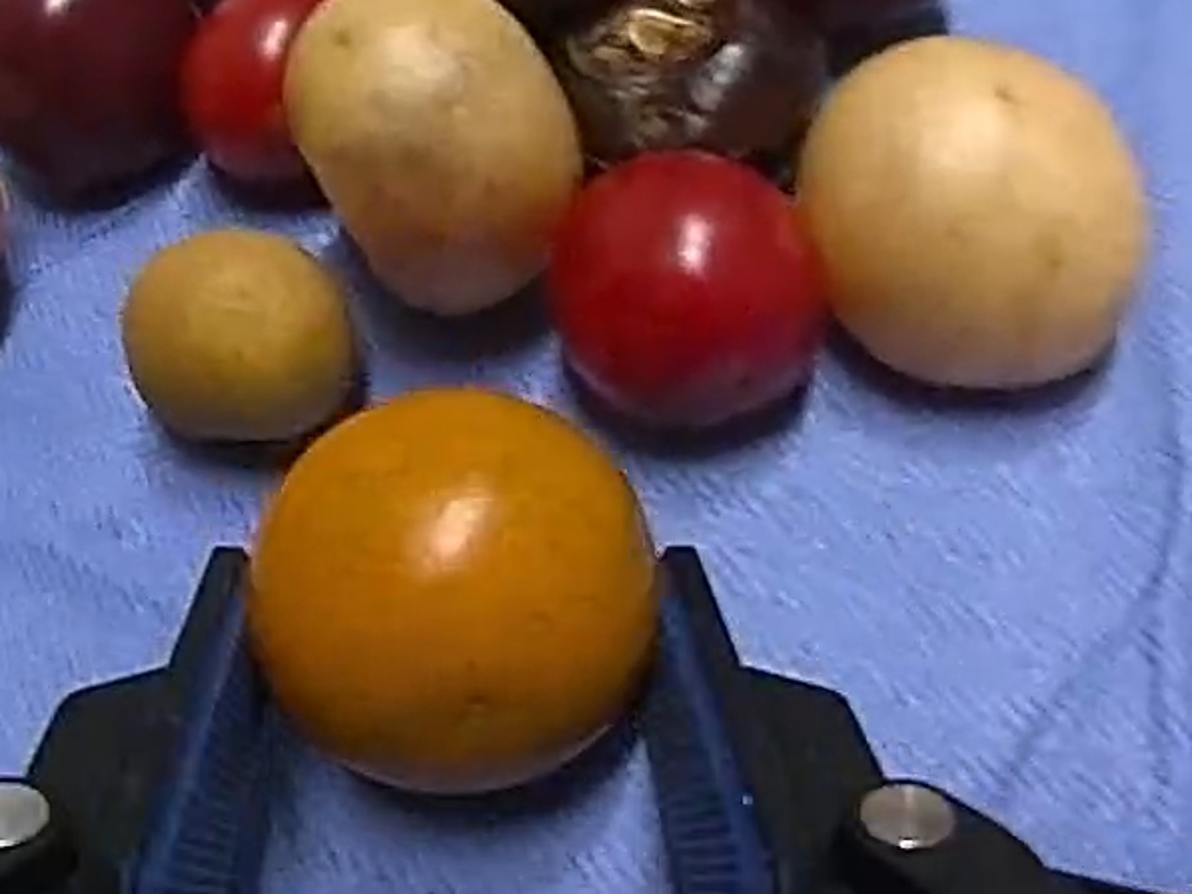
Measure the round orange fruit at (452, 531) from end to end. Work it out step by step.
True size: about 3.8 cm
Endpoints: (452, 388), (452, 795)
Size in pixels = 795 - 388 = 407 px
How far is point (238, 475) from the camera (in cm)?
15.3
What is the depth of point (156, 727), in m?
0.090
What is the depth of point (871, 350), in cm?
14.0
